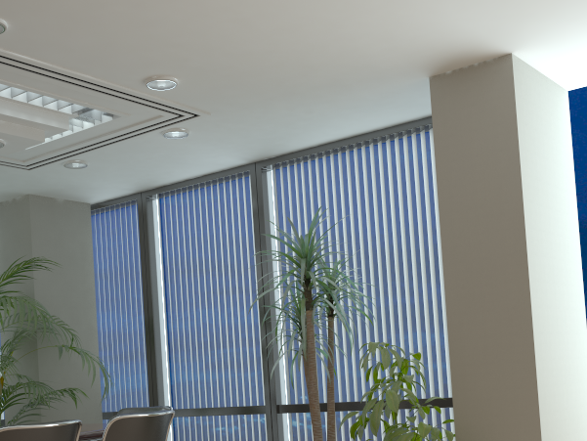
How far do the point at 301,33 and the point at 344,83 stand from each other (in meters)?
0.98

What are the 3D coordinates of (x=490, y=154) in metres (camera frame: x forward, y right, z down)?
(5.87, 1.31, -0.43)

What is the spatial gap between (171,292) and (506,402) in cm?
424

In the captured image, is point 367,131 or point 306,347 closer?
point 306,347

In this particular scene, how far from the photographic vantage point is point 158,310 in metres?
8.84

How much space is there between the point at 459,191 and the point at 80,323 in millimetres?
4709

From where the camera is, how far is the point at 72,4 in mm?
4694

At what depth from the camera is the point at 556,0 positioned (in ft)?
16.7

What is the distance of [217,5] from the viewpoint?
4834 millimetres

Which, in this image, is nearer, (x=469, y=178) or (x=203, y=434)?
(x=469, y=178)

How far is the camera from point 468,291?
584 centimetres

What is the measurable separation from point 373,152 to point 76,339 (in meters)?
3.74

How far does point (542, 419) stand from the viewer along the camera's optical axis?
5469mm

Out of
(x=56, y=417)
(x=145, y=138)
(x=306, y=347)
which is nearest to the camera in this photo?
(x=306, y=347)

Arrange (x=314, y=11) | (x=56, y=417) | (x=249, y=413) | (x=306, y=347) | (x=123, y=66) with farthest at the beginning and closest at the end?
1. (x=56, y=417)
2. (x=249, y=413)
3. (x=306, y=347)
4. (x=123, y=66)
5. (x=314, y=11)

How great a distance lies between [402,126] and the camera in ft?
23.9

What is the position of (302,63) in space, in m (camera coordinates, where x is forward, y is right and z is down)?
(5.77, 0.06, -1.00)

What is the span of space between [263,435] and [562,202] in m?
3.50

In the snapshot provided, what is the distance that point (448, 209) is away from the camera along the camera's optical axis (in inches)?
236

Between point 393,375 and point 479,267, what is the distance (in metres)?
0.96

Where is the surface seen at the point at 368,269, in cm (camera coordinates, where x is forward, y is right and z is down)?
(749, 65, 43)

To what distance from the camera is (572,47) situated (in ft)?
19.2

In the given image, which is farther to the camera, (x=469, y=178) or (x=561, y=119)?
(x=561, y=119)
